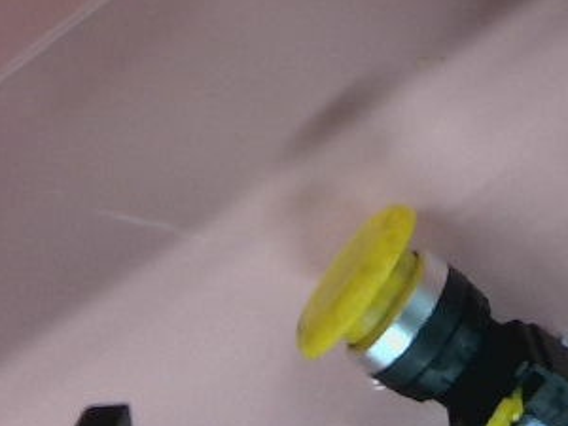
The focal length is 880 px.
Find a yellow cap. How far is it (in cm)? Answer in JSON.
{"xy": [373, 273], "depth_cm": 17.6}
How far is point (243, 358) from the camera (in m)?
0.218
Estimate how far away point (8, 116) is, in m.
0.214
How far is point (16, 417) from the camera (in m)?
0.226
